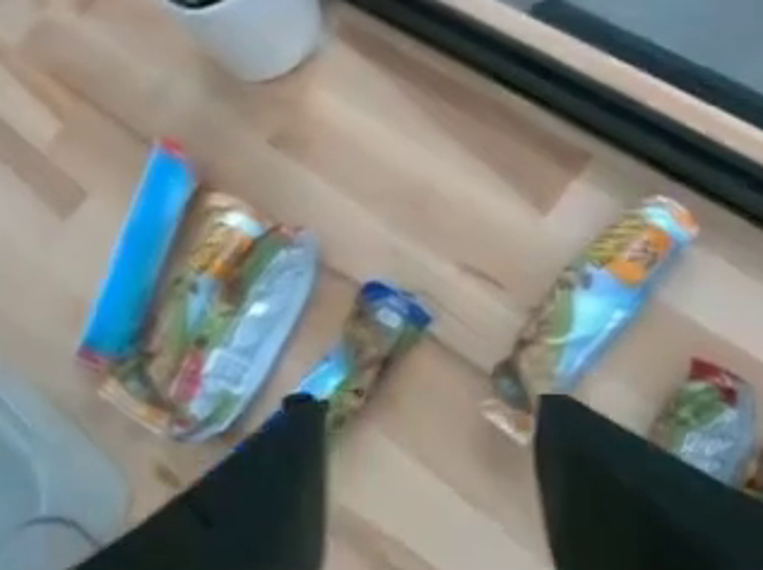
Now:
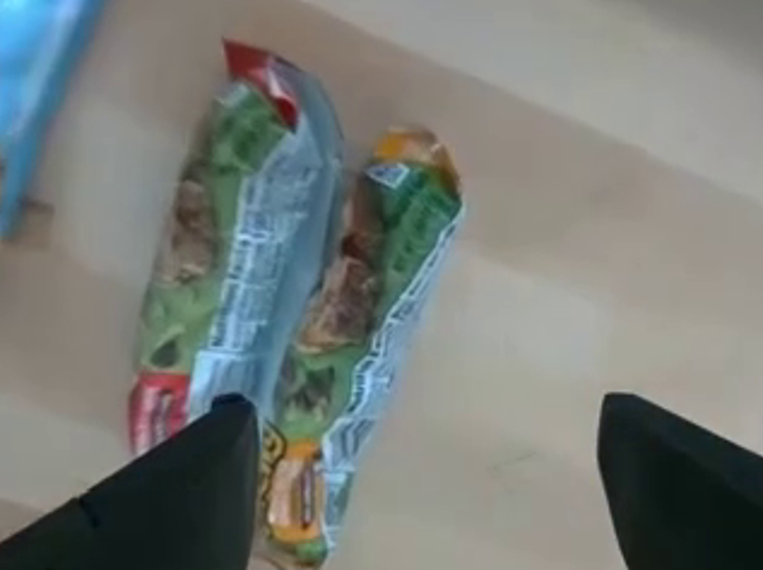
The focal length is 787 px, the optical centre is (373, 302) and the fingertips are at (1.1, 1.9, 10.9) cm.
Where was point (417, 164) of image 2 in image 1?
out of view
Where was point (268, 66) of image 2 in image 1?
[721, 375]
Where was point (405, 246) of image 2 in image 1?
out of view
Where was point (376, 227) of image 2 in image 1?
out of view
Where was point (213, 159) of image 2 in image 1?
[678, 413]
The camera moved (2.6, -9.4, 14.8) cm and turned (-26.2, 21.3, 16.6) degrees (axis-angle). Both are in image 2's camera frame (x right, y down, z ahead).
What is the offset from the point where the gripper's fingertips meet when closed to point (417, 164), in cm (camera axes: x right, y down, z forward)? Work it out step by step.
Same point in image 1: out of view, so can't triangulate
Estimated depth ≈ 19.1 cm
Right of the camera = (x − centre x) × depth / focal length = (417 − 373) × 19.1 / 787 = 1.1 cm
Down from the camera = (y − centre y) × depth / focal length = (164 − 302) × 19.1 / 787 = -3.3 cm
From the fingertips = (right, down, depth) − fingertips = (1.1, -3.3, 19.1) − (1.1, 1.9, 10.9) = (0.0, -5.2, 8.2) cm
Is that point where the fingertips would close? no
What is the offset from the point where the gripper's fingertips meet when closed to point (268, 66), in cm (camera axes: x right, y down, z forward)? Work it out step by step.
Same point in image 1: (721, 375)
Lens distortion: small
Without the rotation = (721, 375) rotated by (26.2, -21.3, -16.6) degrees = (375, -51)
Disparity in y = -51 − 66 = -117 px
Pixels from centre = -51 − 302 = -353 px
Depth = (focal length × move down − pixels from centre × move ahead) / disparity = (787 × (-9.4) − (-353) × 14.8) / (-117) = (-7397.8 − (-5224.4)) / (-117) = -2173.4 / (-117) = 18.6 cm
Right of the camera = (x − centre x) × depth / focal length = (268 − 373) × 18.6 / 787 = -2.5 cm
Down from the camera = (y − centre y) × depth / focal length = (66 − 302) × 18.6 / 787 = -5.6 cm
From the fingertips = (right, down, depth) − fingertips = (-2.5, -5.6, 18.6) − (1.1, 1.9, 10.9) = (-3.6, -7.5, 7.7) cm
Is that point where the fingertips would close? no
